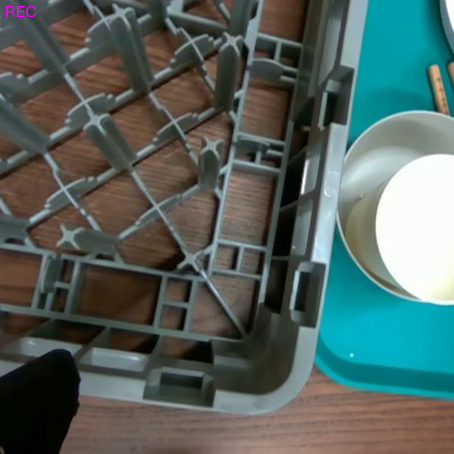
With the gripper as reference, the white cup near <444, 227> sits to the right.
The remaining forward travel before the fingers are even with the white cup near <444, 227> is 120 millimetres.
